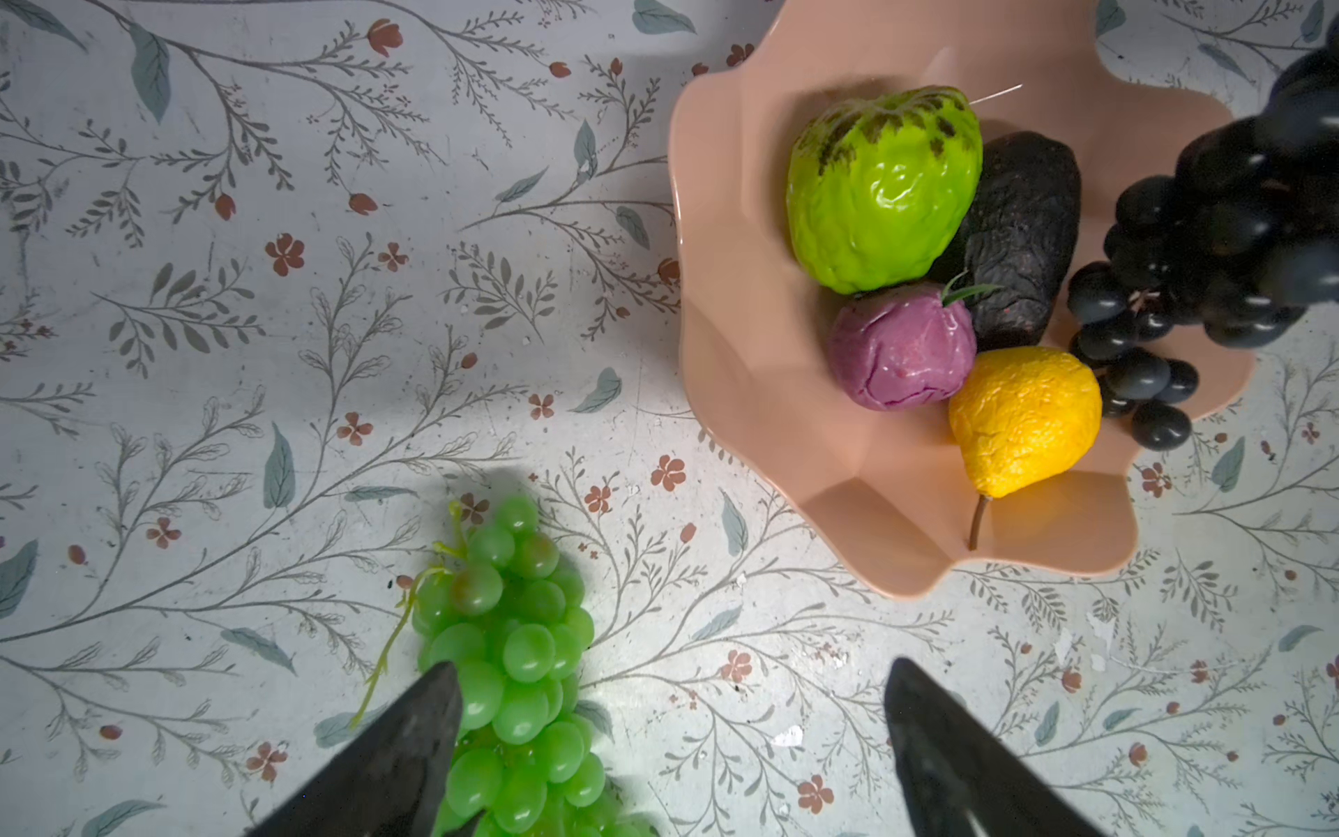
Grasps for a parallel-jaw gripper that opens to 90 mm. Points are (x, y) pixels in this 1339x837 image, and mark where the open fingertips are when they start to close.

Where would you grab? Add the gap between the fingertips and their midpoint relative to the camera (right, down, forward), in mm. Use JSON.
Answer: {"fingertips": [[474, 522], [517, 750]], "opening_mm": 85, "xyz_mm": [-67, 80, 183]}

